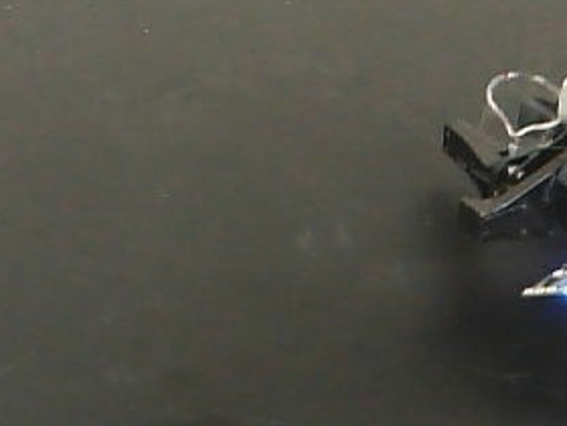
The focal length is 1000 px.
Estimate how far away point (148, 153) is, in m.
0.67
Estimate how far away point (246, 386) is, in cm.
55.6
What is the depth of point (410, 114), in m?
0.68
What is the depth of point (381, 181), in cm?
64.6
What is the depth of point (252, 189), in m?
0.65
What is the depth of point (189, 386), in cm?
55.5
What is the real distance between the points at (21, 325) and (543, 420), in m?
0.30
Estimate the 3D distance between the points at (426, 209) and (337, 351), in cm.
11.7
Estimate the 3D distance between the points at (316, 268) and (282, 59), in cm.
18.1
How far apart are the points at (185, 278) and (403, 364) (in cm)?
13.7
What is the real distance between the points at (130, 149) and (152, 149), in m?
0.01
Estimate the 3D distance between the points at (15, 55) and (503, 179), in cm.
35.9
